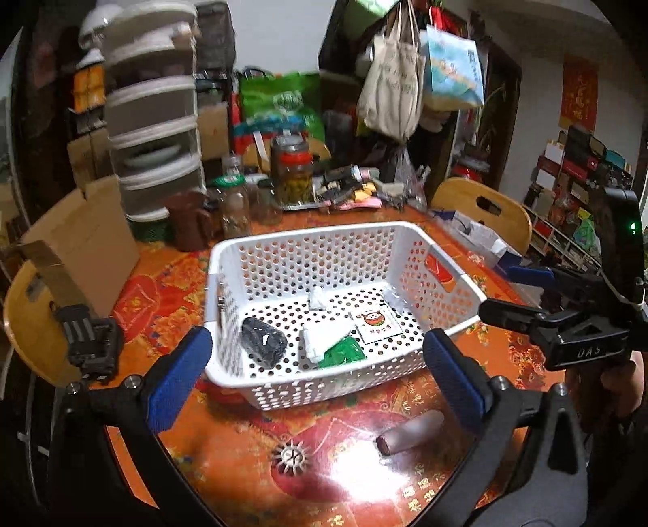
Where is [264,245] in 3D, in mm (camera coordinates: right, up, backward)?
(-73, 13, -341)

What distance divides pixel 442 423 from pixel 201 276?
46.0cm

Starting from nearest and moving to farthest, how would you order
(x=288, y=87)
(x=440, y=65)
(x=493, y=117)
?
(x=440, y=65)
(x=288, y=87)
(x=493, y=117)

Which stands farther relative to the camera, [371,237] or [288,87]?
[288,87]

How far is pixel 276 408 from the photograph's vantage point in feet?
0.786

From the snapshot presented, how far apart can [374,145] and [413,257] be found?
2.883ft

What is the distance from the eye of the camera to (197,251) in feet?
1.655

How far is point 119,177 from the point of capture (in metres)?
0.428

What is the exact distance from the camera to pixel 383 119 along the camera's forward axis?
812 mm

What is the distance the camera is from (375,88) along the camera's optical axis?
74.3 cm

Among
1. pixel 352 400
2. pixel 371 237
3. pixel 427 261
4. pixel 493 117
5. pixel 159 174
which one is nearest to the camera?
pixel 352 400

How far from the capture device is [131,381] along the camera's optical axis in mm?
61

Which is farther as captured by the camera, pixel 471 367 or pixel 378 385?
pixel 378 385

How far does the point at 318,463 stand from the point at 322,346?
149 millimetres

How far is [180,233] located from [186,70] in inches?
15.69

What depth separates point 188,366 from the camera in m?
0.084

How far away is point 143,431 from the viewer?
4.5 cm

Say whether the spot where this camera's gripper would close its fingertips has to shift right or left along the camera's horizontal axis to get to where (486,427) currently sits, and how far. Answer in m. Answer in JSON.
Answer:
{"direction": "right", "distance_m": 0.049}

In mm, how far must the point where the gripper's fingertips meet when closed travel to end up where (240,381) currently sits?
96

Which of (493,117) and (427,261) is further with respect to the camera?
(493,117)

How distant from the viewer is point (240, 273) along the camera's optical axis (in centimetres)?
34.8

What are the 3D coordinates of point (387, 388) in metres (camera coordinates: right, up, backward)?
(0.092, -0.177, -0.286)

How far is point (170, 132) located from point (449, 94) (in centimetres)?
88.0

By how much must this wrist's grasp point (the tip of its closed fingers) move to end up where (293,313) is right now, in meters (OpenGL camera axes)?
(-0.037, -0.054, -0.244)

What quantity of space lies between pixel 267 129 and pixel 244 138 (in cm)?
10.5

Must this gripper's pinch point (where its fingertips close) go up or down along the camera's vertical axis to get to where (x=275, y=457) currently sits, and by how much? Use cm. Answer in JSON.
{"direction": "down", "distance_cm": 16.8}

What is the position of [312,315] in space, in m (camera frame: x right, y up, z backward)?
(-0.007, -0.092, -0.371)
